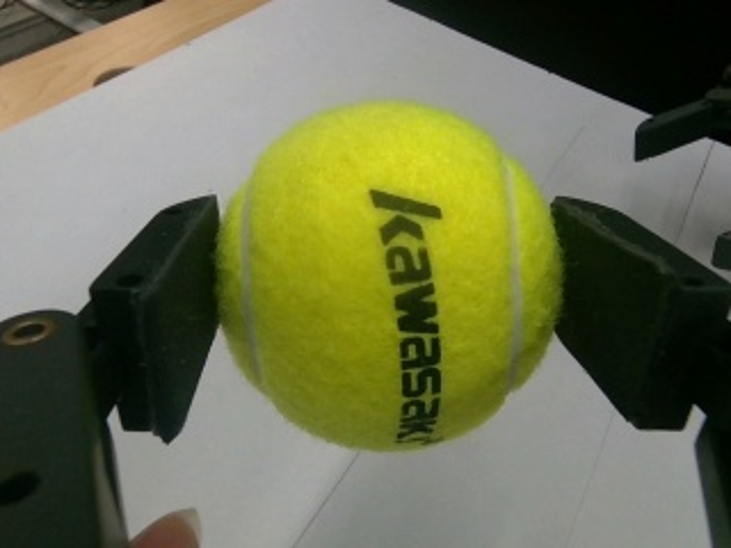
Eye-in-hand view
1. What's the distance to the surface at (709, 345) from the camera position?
Close to 0.075 meters.
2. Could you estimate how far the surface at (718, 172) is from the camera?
That's 0.399 meters.
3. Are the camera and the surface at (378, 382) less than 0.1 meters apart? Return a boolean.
true
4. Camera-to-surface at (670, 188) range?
0.377 meters.
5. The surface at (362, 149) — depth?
Roughly 0.067 meters.
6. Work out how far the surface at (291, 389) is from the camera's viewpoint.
The surface at (291, 389) sits about 0.072 meters away.
